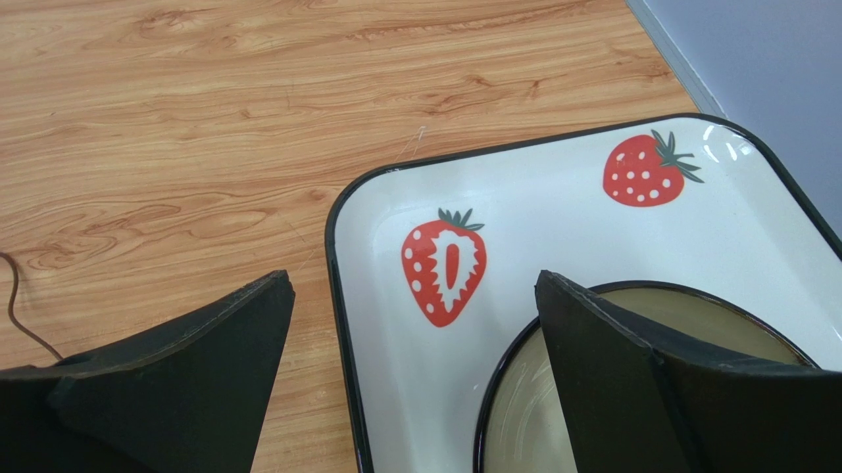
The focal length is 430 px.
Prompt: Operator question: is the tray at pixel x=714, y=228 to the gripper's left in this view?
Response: No.

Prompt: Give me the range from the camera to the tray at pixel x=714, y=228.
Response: Approximately 9.4 inches.

